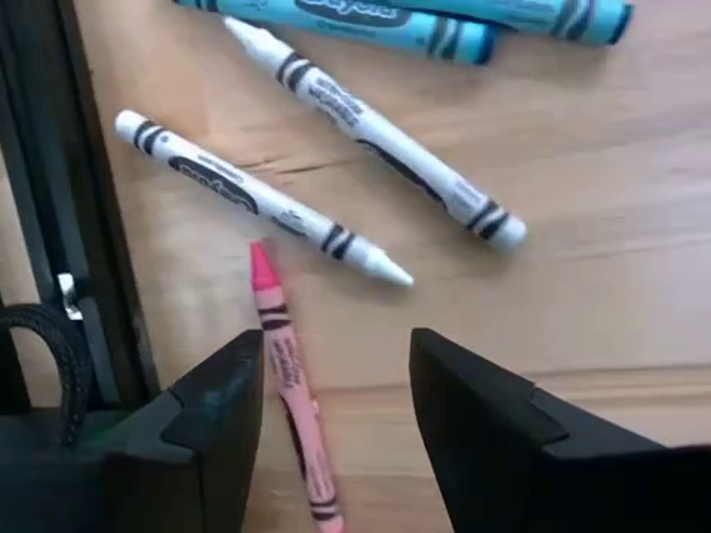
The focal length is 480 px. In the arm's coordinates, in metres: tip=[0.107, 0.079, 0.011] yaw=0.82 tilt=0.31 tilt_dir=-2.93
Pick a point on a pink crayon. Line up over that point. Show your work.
Pink crayon: at (268, 293)
Going straight down, the gripper lands at: (356, 322)
Gap right in the image ≈ -0.025 m
Gap up in the image ≈ 0.007 m
Image right, in the arm's axes = (cos(yaw), sin(yaw)) = (cos(0.82), sin(0.82)) = (0.682, 0.731)
Image up, in the arm's axes = (-sin(yaw), cos(yaw)) = (-0.731, 0.682)
Move = gap right × image right + gap up × image up = -0.025 × (0.682, 0.731) + 0.007 × (-0.731, 0.682) = (-0.022, -0.014) m
Goal = tip + move = (0.107, 0.079) + (-0.022, -0.014) = (0.085, 0.065) m
Distance to move = √((-0.022)² + (-0.014)²) = 0.026 m
Lined up before moving (within 0.02 m)? 0.026 ≥ 0.02, so no
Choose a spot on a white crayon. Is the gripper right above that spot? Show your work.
White crayon: at (242, 190)
Going straight down, the gripper lands at: (356, 322)
Gap right in the image ≈ -0.031 m
Gap up in the image ≈ 0.036 m
Image right, in the arm's axes = (cos(yaw), sin(yaw)) = (cos(0.82), sin(0.82)) = (0.682, 0.731)
Image up, in the arm's axes = (-sin(yaw), cos(yaw)) = (-0.731, 0.682)
Move = gap right × image right + gap up × image up = -0.031 × (0.682, 0.731) + 0.036 × (-0.731, 0.682) = (-0.047, 0.002) m
Goal = tip + move = (0.107, 0.079) + (-0.047, 0.002) = (0.060, 0.081) m
Distance to move = √((-0.047)² + 0.002²) = 0.047 m
Lined up (within 0.02 m)? 0.047 ≥ 0.02, so no
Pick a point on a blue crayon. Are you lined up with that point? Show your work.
Blue crayon: at (443, 37)
Going straight down, the gripper lands at: (356, 322)
Gap right in the image ≈ 0.020 m
Gap up in the image ≈ 0.071 m
Image right, in the arm's axes = (cos(yaw), sin(yaw)) = (cos(0.82), sin(0.82)) = (0.682, 0.731)
Image up, in the arm's axes = (-sin(yaw), cos(yaw)) = (-0.731, 0.682)
Move = gap right × image right + gap up × image up = 0.020 × (0.682, 0.731) + 0.071 × (-0.731, 0.682) = (-0.038, 0.063) m
Goal = tip + move = (0.107, 0.079) + (-0.038, 0.063) = (0.069, 0.142) m
Distance to move = √((-0.038)² + 0.063²) = 0.074 m
Lined up (within 0.02 m)? 0.074 ≥ 0.02, so no
